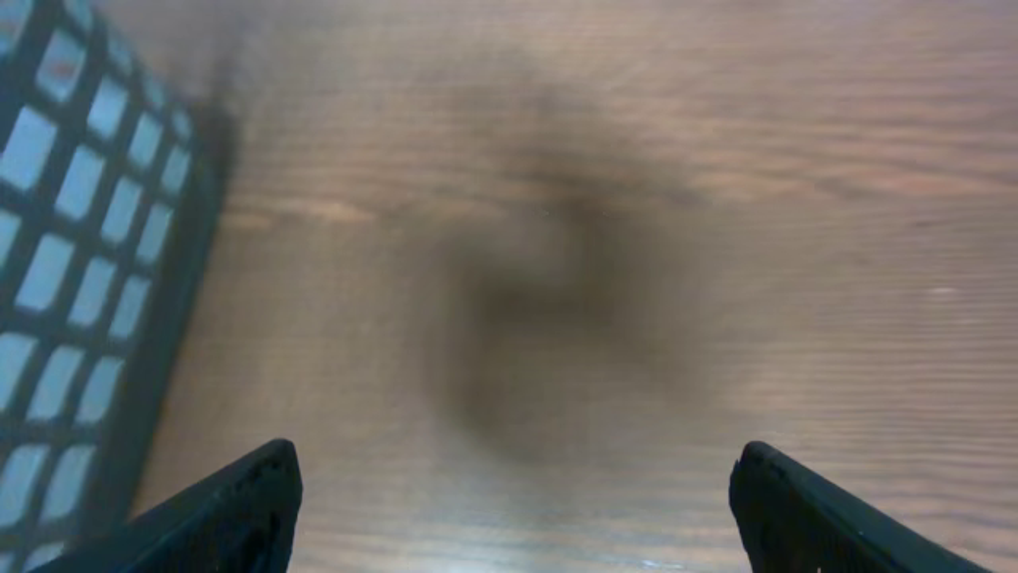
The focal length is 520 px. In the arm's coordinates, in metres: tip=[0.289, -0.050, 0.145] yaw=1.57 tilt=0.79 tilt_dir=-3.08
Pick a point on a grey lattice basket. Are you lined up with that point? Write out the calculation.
Grey lattice basket: at (112, 185)
Where the gripper would land if lowered vertically: (532, 468)
Offset right in the picture ≈ -0.170 m
Offset up in the picture ≈ 0.109 m
Picture right, in the arm's axes = (cos(yaw), sin(yaw)) = (cos(1.57), sin(1.57)) = (0.001, 1.000)
Picture up, in the arm's axes = (-sin(yaw), cos(yaw)) = (-1.000, 0.001)
Move = offset right · picture right + offset up · picture up = -0.170 · (0.001, 1.000) + 0.109 · (-1.000, 0.001) = (-0.109, -0.170) m
Target = tip + move = (0.289, -0.050) + (-0.109, -0.170) = (0.180, -0.220) m
Distance to move = √((-0.109)² + (-0.170)²) = 0.202 m
Lined up (within 0.02 m)? 0.202 ≥ 0.02, so no
